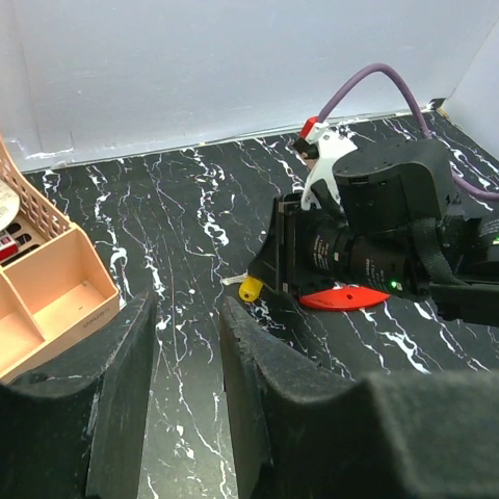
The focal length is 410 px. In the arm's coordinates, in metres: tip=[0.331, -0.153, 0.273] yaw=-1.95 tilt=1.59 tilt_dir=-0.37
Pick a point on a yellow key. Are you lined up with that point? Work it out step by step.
Yellow key: at (251, 290)
Where the gripper would land if it went straight down: (158, 473)
Gap right in the picture ~ 0.091 m
Gap up in the picture ~ 0.186 m
Picture right, in the arm's axes = (cos(yaw), sin(yaw)) = (cos(-1.95), sin(-1.95)) = (-0.370, -0.929)
Picture up, in the arm's axes = (-sin(yaw), cos(yaw)) = (0.929, -0.370)
Move = gap right * picture right + gap up * picture up = 0.091 * (-0.370, -0.929) + 0.186 * (0.929, -0.370) = (0.139, -0.153) m
Target = tip + move = (0.331, -0.153) + (0.139, -0.153) = (0.470, -0.306) m
Length of the move = sqrt(0.139**2 + (-0.153)**2) = 0.207 m
Lined up (within 0.02 m)? 0.207 >= 0.02, so no
